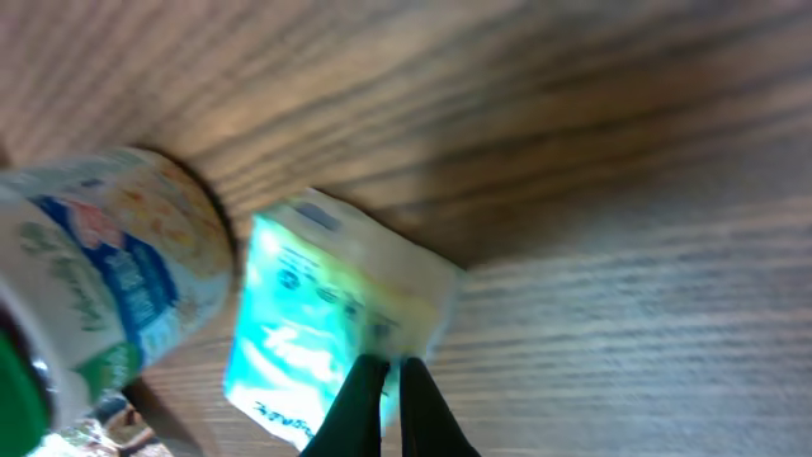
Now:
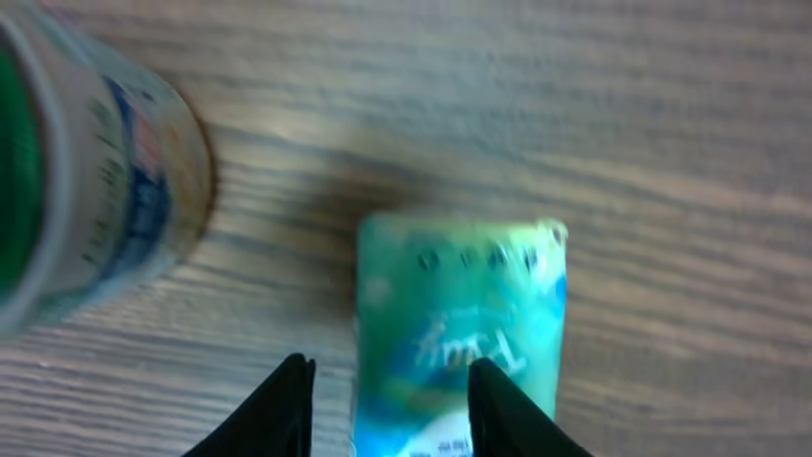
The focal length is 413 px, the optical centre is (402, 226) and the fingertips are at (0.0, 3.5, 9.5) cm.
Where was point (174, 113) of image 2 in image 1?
[132, 177]
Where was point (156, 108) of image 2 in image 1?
[105, 187]
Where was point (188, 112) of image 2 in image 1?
[157, 163]
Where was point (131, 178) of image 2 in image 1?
[88, 259]
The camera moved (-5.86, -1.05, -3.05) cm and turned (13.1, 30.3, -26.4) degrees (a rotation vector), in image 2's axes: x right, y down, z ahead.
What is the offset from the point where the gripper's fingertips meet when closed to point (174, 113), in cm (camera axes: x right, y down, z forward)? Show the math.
In image 1: (132, 177)
Lens distortion: small
With the camera's turn undone = (132, 177) rotated by (-13.1, -30.3, 26.4) degrees = (-282, 2)
Disparity in x = -282 - 174 = -456 px
Pixels from centre = -282 - 402 = -684 px
Depth = (focal length × move right - pixels from centre × move ahead) / disparity = (413 × (-5.86) - (-684) × (-3.05)) / (-456) = (-2420.18 - 2086.2) / (-456) = -4506.38 / (-456) = 9.9 cm
Right of the camera = (x - centre x) × depth / focal length = (174 - 402) × 9.9 / 413 = -5.5 cm
Down from the camera = (y - centre y) × depth / focal length = (113 - 226) × 9.9 / 413 = -2.7 cm
Offset = (right, down, depth) - fingertips = (-5.5, -2.7, 9.9) - (0.0, 3.5, 9.5) = (-5.5, -6.2, 0.4) cm
Would the fingertips close on that exact spot? no
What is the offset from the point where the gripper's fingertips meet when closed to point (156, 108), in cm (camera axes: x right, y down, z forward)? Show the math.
In image 1: (105, 187)
Lens distortion: small
With the camera's turn undone = (105, 187) rotated by (-13.1, -30.3, 26.4) degrees = (-369, -20)
Disparity in x = -369 - 156 = -525 px
Pixels from centre = -369 - 402 = -771 px
Depth = (focal length × move right - pixels from centre × move ahead) / disparity = (413 × (-5.86) - (-771) × (-3.05)) / (-525) = (-2420.18 - 2351.55) / (-525) = -4771.73 / (-525) = 9.1 cm
Right of the camera = (x - centre x) × depth / focal length = (156 - 402) × 9.1 / 413 = -5.4 cm
Down from the camera = (y - centre y) × depth / focal length = (108 - 226) × 9.1 / 413 = -2.6 cm
Offset = (right, down, depth) - fingertips = (-5.4, -2.6, 9.1) - (0.0, 3.5, 9.5) = (-5.4, -6.1, -0.4) cm
Would the fingertips close on that exact spot? no
